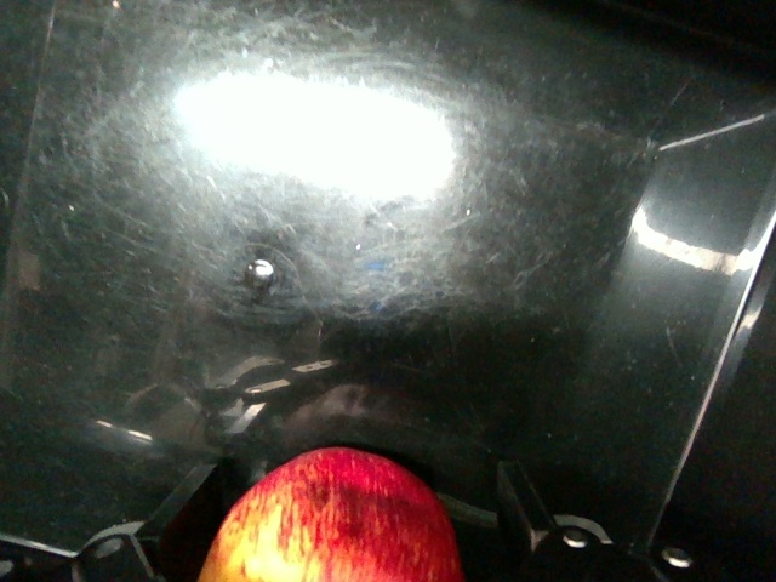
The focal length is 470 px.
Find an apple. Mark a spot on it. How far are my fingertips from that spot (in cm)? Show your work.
Where the fingertips would meet: pixel (362, 473), depth ≈ 16.4 cm
Apple: pixel (341, 514), depth ≈ 10.7 cm
Forward = object depth - fingertip depth = 10.7 - 16.4 = -5.7 cm
Right of the fingertips ≈ -0.1 cm
Down from the fingertips ≈ -1.2 cm
Distance = √(forward² + right² + down²) = √((-5.7)² + (-0.1)² + (-1.2)²) = 5.8 cm
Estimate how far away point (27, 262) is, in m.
0.145
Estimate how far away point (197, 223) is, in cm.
14.4
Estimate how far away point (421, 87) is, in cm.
14.0
